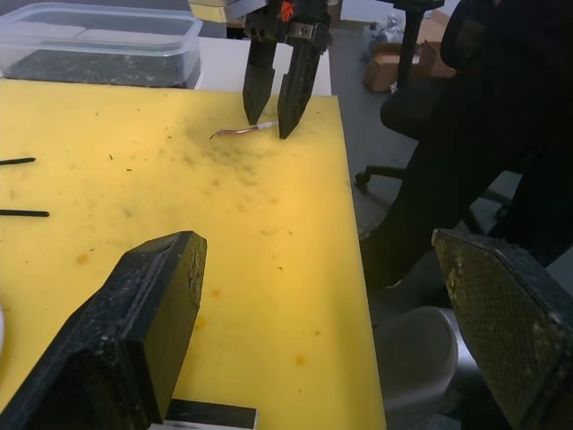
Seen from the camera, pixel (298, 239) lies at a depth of 21.8cm.
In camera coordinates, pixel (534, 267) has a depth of 7.1cm.
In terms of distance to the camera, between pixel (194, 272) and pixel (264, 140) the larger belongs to pixel (264, 140).
